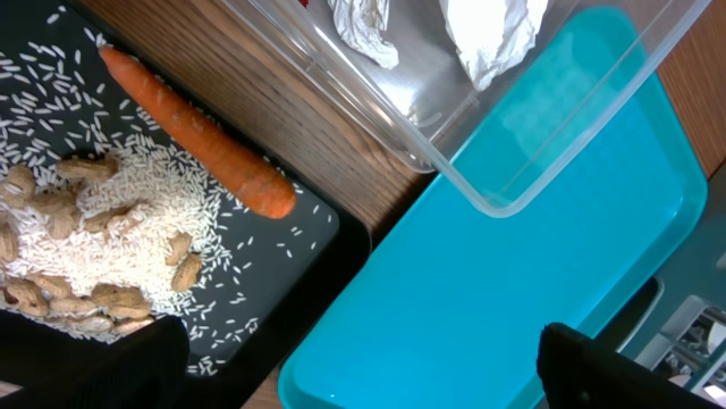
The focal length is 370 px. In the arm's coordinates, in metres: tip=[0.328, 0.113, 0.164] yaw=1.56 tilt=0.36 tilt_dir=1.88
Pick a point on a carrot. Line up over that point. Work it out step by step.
Carrot: at (243, 172)
Where the gripper would land: (283, 185)
Gap right in the picture ≈ -0.021 m
Gap up in the picture ≈ 0.010 m
Picture right, in the arm's axes = (cos(yaw), sin(yaw)) = (cos(1.56), sin(1.56)) = (0.011, 1.000)
Picture up, in the arm's axes = (-sin(yaw), cos(yaw)) = (-1.000, 0.011)
Move = gap right × picture right + gap up × picture up = -0.021 × (0.011, 1.000) + 0.010 × (-1.000, 0.011) = (-0.010, -0.021) m
Target = tip + move = (0.328, 0.113) + (-0.010, -0.021) = (0.318, 0.092) m
Distance to move = √((-0.010)² + (-0.021)²) = 0.023 m
Lined up before the move (within 0.02 m)? 0.023 ≥ 0.02, so no
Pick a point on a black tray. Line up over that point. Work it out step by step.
Black tray: at (43, 348)
Where the gripper would land: (283, 185)
Gap right in the picture ≈ -0.150 m
Gap up in the picture ≈ -0.097 m
Picture right, in the arm's axes = (cos(yaw), sin(yaw)) = (cos(1.56), sin(1.56)) = (0.011, 1.000)
Picture up, in the arm's axes = (-sin(yaw), cos(yaw)) = (-1.000, 0.011)
Move = gap right × picture right + gap up × picture up = -0.150 × (0.011, 1.000) + (-0.097) × (-1.000, 0.011) = (0.095, -0.151) m
Target = tip + move = (0.328, 0.113) + (0.095, -0.151) = (0.423, -0.038) m
Distance to move = √(0.095² + (-0.151)²) = 0.178 m
Lined up before the move (within 0.02 m)? 0.178 ≥ 0.02, so no
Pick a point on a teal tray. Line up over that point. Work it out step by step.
Teal tray: at (422, 341)
Where the gripper would land: (283, 185)
Gap right in the picture ≈ 0.121 m
Gap up in the picture ≈ -0.170 m
Picture right, in the arm's axes = (cos(yaw), sin(yaw)) = (cos(1.56), sin(1.56)) = (0.011, 1.000)
Picture up, in the arm's axes = (-sin(yaw), cos(yaw)) = (-1.000, 0.011)
Move = gap right × picture right + gap up × picture up = 0.121 × (0.011, 1.000) + (-0.170) × (-1.000, 0.011) = (0.171, 0.119) m
Target = tip + move = (0.328, 0.113) + (0.171, 0.119) = (0.499, 0.232) m
Distance to move = √(0.171² + 0.119²) = 0.208 m
Lined up before the move (within 0.02 m)? 0.208 ≥ 0.02, so no
